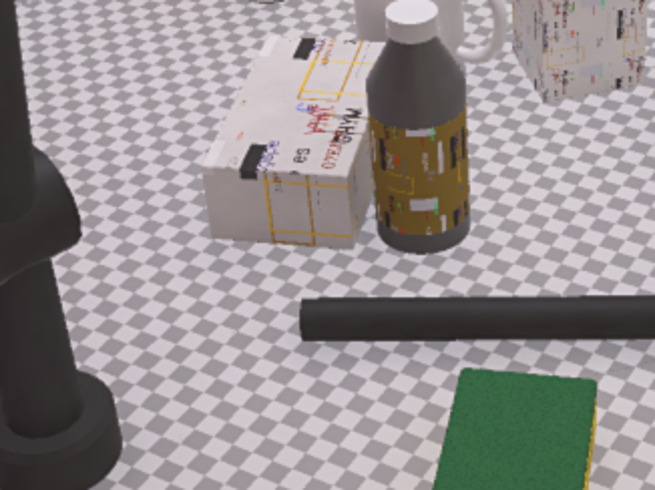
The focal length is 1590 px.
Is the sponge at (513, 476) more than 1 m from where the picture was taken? no
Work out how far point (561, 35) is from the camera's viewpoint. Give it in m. roughly 1.061 m
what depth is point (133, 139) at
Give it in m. roughly 1.097 m
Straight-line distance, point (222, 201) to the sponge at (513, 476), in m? roughly 0.291 m
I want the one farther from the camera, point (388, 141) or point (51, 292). point (388, 141)
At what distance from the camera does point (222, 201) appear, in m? roughly 0.980 m
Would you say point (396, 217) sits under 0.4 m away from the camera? no
